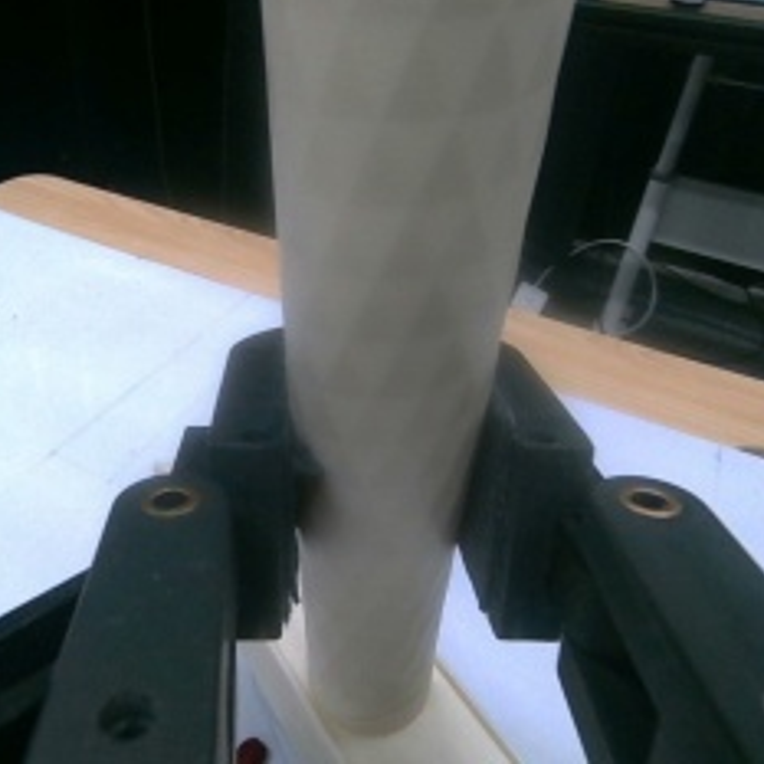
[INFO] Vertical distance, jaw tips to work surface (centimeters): 13.1
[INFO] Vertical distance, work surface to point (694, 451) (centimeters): 0.0
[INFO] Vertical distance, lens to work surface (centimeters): 20.2
